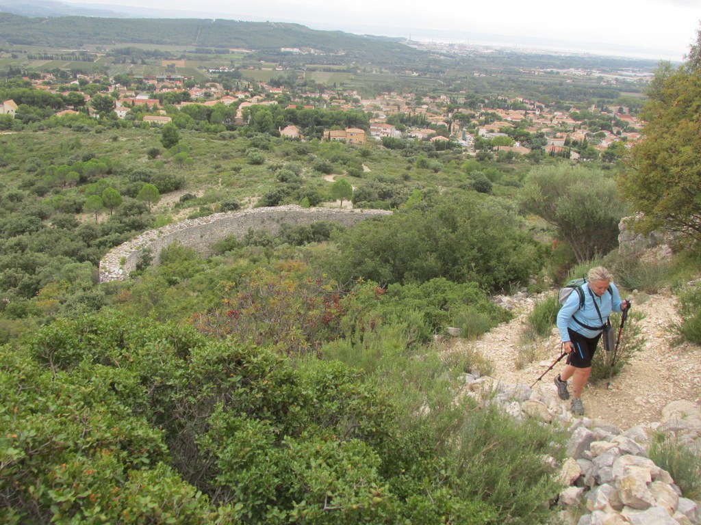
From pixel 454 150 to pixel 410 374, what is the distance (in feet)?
149

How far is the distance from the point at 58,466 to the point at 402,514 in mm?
1634

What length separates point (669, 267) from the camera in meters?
7.05

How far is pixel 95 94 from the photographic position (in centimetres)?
5112

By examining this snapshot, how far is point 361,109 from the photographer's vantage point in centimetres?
6481

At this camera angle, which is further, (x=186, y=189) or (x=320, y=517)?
(x=186, y=189)

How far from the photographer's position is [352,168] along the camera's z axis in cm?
2798

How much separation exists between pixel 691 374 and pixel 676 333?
0.76m

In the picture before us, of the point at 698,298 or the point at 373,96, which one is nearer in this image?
the point at 698,298

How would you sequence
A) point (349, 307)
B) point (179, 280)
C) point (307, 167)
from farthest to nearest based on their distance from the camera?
point (307, 167) > point (179, 280) > point (349, 307)

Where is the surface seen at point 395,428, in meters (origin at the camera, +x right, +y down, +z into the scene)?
(0.29, 1.08, 2.96)

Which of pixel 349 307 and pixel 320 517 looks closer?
pixel 320 517

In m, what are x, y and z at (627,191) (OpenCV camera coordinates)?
(4.33, -1.11, 7.16)

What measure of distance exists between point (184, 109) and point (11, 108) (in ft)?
49.1

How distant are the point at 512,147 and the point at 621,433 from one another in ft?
162

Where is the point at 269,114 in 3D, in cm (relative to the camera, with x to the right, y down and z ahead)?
(-804, -1469, 4544)

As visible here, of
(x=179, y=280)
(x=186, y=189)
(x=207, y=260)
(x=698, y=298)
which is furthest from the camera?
(x=186, y=189)

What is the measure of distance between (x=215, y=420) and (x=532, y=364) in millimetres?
3783

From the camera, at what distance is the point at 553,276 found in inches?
353

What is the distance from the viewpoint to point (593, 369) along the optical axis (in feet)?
14.8

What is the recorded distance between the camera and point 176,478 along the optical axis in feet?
7.46

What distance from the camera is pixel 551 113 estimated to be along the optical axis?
7900cm

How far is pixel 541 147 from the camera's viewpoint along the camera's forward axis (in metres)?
49.8
